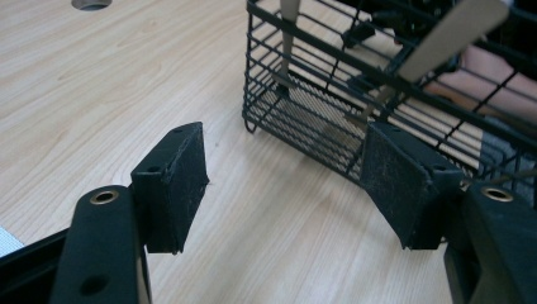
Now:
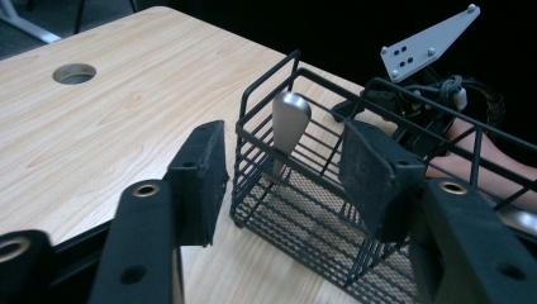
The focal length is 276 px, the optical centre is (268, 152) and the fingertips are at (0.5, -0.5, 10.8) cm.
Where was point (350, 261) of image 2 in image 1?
[357, 158]
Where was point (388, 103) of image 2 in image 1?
[399, 23]
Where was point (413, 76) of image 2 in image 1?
out of view
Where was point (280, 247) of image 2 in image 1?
[292, 144]
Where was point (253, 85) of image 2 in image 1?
out of view
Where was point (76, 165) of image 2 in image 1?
[101, 79]
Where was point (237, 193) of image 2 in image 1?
[249, 98]
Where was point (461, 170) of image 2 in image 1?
[468, 85]
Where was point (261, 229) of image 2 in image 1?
[274, 130]
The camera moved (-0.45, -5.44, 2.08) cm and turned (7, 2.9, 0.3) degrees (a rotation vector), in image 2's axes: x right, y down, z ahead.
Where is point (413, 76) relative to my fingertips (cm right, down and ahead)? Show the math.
Match in image 1: out of view, so can't triangulate
Depth by eye ≈ 25.7 cm
Right of the camera = (x − centre x) × depth / focal length = (413 − 268) × 25.7 / 276 = 13.5 cm
Down from the camera = (y − centre y) × depth / focal length = (76 − 152) × 25.7 / 276 = -7.1 cm
Offset = (right, down, depth) − fingertips = (13.5, -7.1, 25.7) − (0.5, -0.5, 10.8) = (13.0, -6.6, 14.9) cm
Between the fingers? no
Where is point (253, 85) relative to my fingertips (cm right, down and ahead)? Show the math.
Match in image 1: out of view, so can't triangulate
Depth by eye ≈ 15.0 cm
Right of the camera = (x − centre x) × depth / focal length = (253 − 268) × 15.0 / 276 = -0.8 cm
Down from the camera = (y − centre y) × depth / focal length = (85 − 152) × 15.0 / 276 = -3.6 cm
Offset = (right, down, depth) − fingertips = (-0.8, -3.6, 15.0) − (0.5, -0.5, 10.8) = (-1.3, -3.1, 4.2) cm
Between the fingers? no
